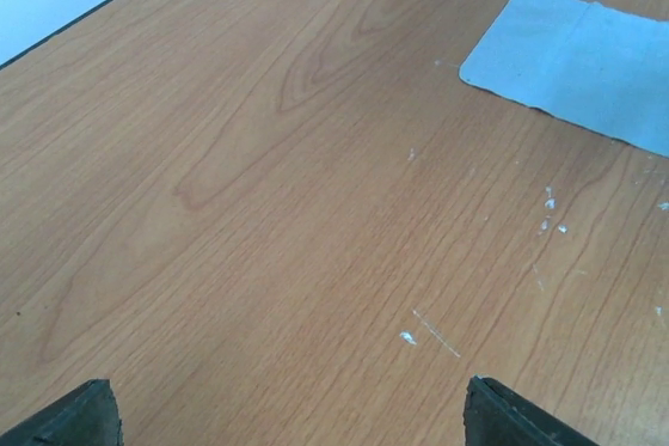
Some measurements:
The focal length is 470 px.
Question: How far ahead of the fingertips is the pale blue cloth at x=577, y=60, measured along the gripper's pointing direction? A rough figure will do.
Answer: about 27 centimetres

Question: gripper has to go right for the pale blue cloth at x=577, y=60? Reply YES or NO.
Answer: YES

